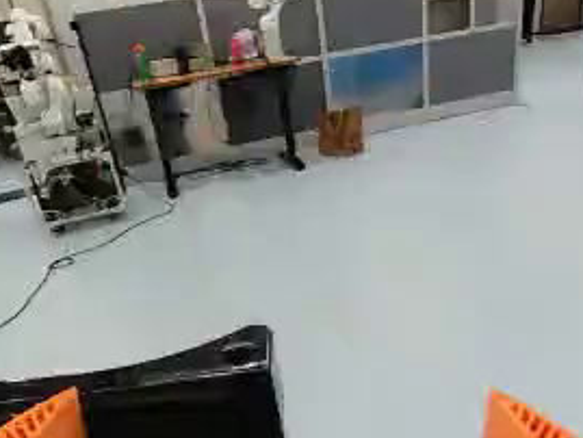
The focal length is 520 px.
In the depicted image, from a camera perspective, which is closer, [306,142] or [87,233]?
[87,233]

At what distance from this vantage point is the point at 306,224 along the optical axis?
2705 millimetres

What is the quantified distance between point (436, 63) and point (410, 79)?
0.842 feet

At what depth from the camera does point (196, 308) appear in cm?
199.5

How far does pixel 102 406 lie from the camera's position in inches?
6.64

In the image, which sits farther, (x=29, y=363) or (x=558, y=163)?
(x=558, y=163)

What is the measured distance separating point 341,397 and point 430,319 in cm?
48.9

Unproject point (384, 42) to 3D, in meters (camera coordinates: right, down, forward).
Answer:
(0.721, -1.354, 4.232)

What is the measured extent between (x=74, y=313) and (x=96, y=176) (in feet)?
4.33

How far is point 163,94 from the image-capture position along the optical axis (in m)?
3.90

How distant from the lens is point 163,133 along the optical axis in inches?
145.77

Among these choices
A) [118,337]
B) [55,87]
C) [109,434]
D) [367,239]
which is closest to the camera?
[109,434]

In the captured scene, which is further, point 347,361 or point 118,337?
point 118,337

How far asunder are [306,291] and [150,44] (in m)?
2.46

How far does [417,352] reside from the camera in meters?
1.54

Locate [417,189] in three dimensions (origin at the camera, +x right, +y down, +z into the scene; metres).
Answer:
(0.702, -0.158, 2.954)

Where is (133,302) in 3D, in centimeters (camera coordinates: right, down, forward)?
(-65.2, 34.4, 210.6)

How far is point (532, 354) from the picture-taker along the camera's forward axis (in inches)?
57.57

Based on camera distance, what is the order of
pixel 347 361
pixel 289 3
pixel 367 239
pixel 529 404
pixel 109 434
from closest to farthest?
pixel 109 434 < pixel 529 404 < pixel 347 361 < pixel 367 239 < pixel 289 3

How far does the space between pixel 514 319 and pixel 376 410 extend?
0.63 m

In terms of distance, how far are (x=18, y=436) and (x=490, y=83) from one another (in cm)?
497.5

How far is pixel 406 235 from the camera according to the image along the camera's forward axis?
239.8 cm

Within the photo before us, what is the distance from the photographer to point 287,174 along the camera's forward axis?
11.926 feet
